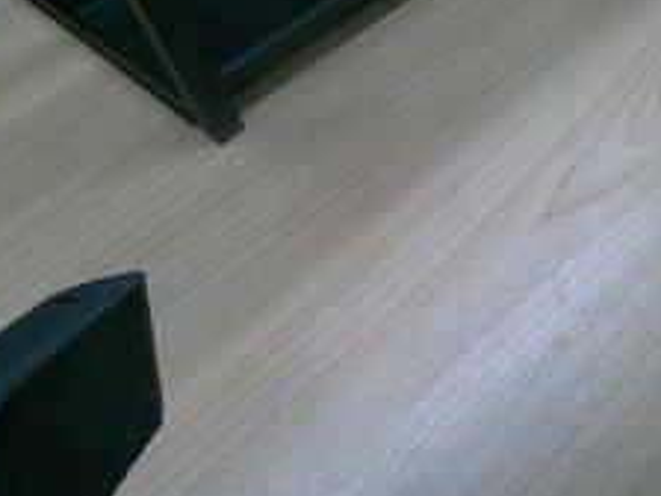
Figure out the depth difference between the point at <1, 51> and the closer point at <302, 346>
Answer in a sentence. From the camera, the point at <1, 51> is more distant than the point at <302, 346> by 14.2 centimeters.
Based on this photo, what's the distance between the point at <1, 51> and the point at <361, 160>? Answer in a sentence. The vector from the point at <1, 51> to the point at <361, 160> has a length of 18.6 centimeters.
Distance of the point at <556, 208> from the lens? Answer in a sentence. Seen from the camera, the point at <556, 208> lies at a depth of 13.6 centimeters.
What's the range from the camera to the point at <361, 160>? Answer in a sentence. Along the camera's viewing axis, the point at <361, 160> is 16.4 centimeters out.
How far into the scene is the point at <491, 84>, counting from the camera? Answer in a sentence. The distance from the camera to the point at <491, 84> is 17.0 centimeters.
Which object has the greater depth, the point at <343, 417> or the point at <166, 249>? Answer in a sentence. As for the point at <343, 417> and the point at <166, 249>, the farther away is the point at <166, 249>.
Not the pixel distance, the real one: how far is the point at <491, 84> from the point at <166, 249>? Answer in a sentence. Taking depth into account, the point at <491, 84> and the point at <166, 249> are 9.5 centimeters apart.
Next, the distance between the point at <556, 208> and the point at <302, 346>. Answer in a sentence. The point at <302, 346> lies at a distance from the point at <556, 208> of about 6.2 centimeters.
